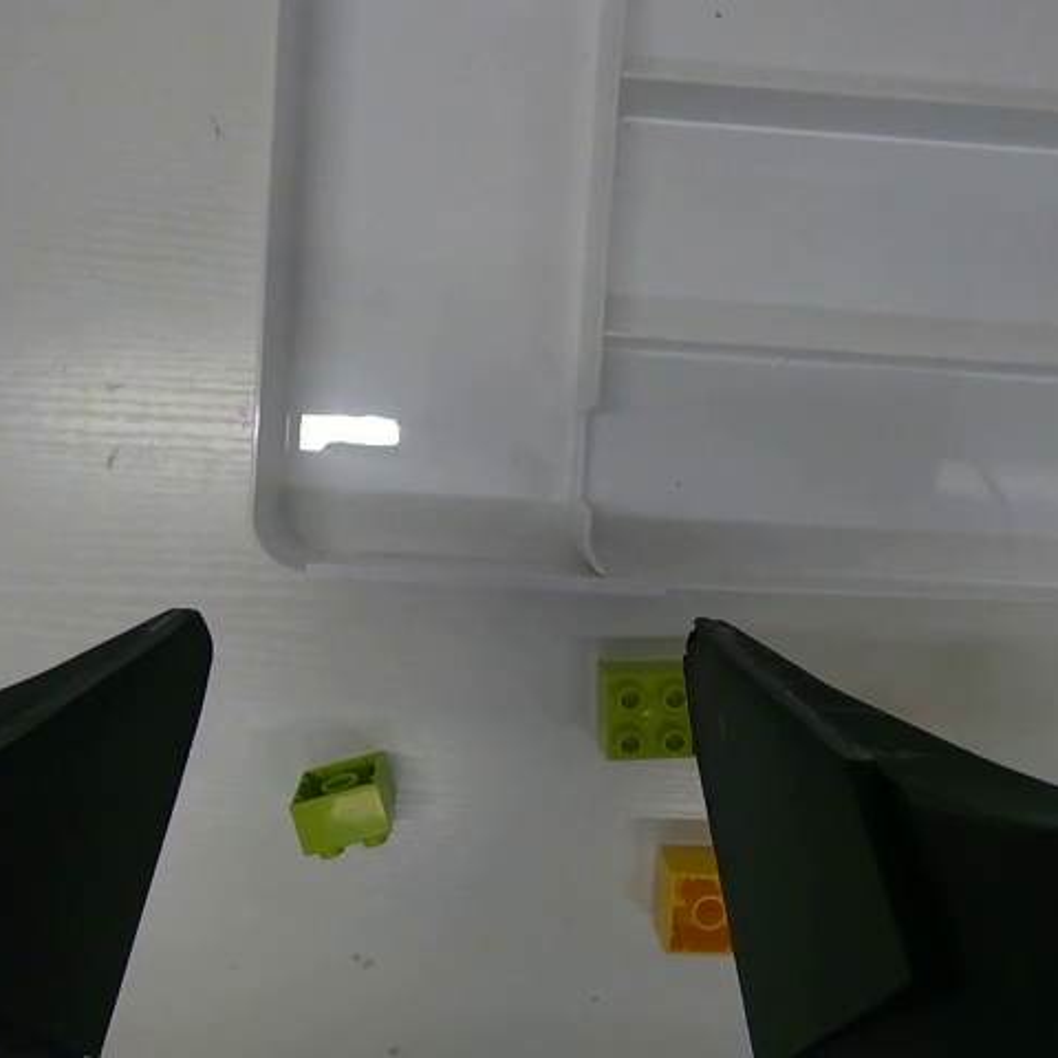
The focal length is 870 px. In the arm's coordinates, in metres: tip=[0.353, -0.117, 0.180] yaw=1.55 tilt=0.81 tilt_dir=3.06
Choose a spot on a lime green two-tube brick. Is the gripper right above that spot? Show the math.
Lime green two-tube brick: at (342, 805)
Going straight down, the gripper lands at: (427, 549)
Gap right in the picture: about -0.029 m
Gap up in the picture: about -0.086 m
Picture right, in the arm's axes = (cos(yaw), sin(yaw)) = (cos(1.55), sin(1.55)) = (0.021, 1.000)
Picture up, in the arm's axes = (-sin(yaw), cos(yaw)) = (-1.000, 0.021)
Move = gap right * picture right + gap up * picture up = -0.029 * (0.021, 1.000) + (-0.086) * (-1.000, 0.021) = (0.085, -0.031) m
New position = tip + move = (0.353, -0.117) + (0.085, -0.031) = (0.438, -0.148) m
Length of the move = sqrt(0.085^2 + (-0.031)^2) = 0.090 m
Lined up (within 0.02 m)? 0.090 >= 0.02, so no
